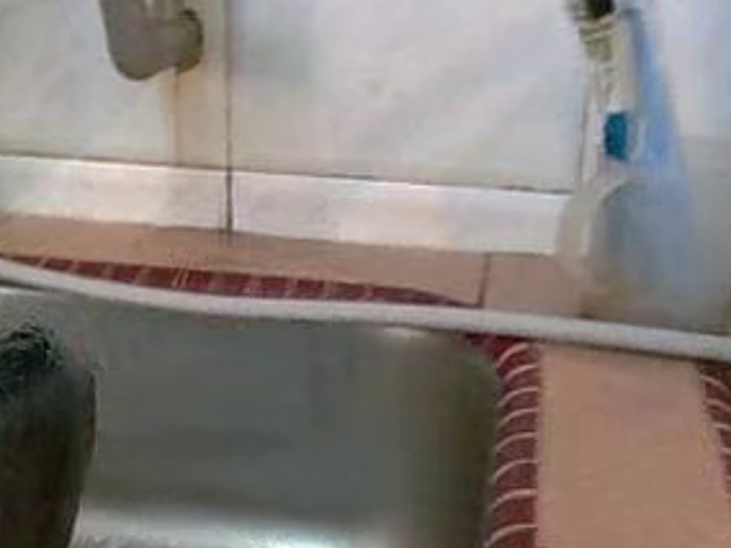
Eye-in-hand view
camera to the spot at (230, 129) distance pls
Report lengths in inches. Approximately 22.6in.
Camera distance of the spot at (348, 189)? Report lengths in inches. 22.5in.
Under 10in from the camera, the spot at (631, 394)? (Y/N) N.
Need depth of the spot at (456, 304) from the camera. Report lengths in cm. Estimated at 49.6cm.
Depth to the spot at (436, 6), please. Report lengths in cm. The depth is 53.6cm.
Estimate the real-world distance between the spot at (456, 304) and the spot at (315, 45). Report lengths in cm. Best guess: 16.2cm.
